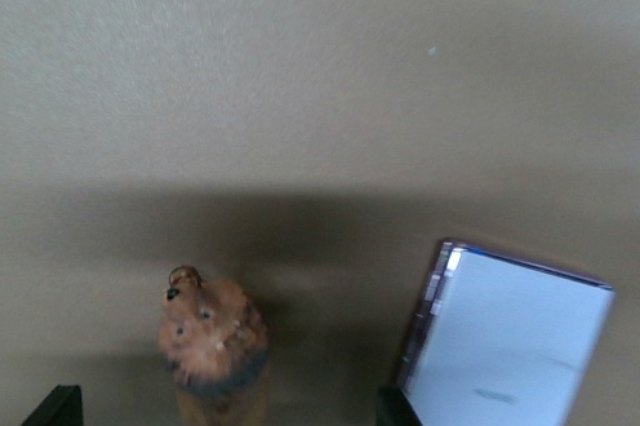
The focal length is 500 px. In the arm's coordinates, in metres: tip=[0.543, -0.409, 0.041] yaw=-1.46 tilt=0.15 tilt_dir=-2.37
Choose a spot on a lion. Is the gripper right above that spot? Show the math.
Lion: at (217, 393)
Where the gripper would land: (230, 398)
Error right in the picture ≈ -0.004 m
Error up in the picture ≈ 0.013 m
Picture right, in the arm's axes = (cos(yaw), sin(yaw)) = (cos(-1.46), sin(-1.46)) = (0.111, -0.994)
Picture up, in the arm's axes = (-sin(yaw), cos(yaw)) = (0.994, 0.111)
Move = error right * picture right + error up * picture up = -0.004 * (0.111, -0.994) + 0.013 * (0.994, 0.111) = (0.012, 0.005) m
Target = tip + move = (0.543, -0.409) + (0.012, 0.005) = (0.555, -0.404) m
Length of the move = sqrt(0.012^2 + 0.005^2) = 0.013 m
Lined up (within 0.02 m)? 0.013 < 0.02, so yes
